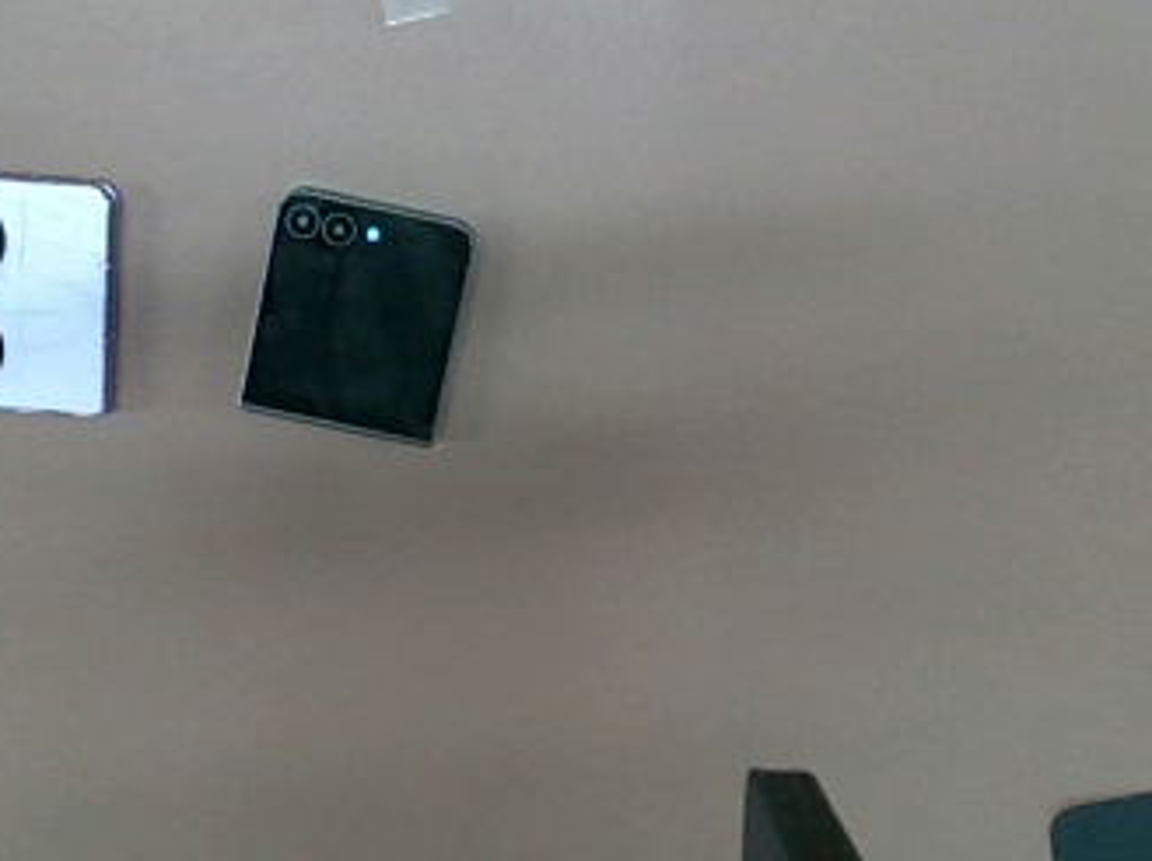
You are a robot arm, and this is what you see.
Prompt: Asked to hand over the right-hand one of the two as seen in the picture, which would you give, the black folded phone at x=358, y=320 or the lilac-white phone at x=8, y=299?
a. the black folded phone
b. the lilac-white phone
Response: a

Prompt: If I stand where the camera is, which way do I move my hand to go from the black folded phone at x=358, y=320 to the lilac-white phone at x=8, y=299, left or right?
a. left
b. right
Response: a

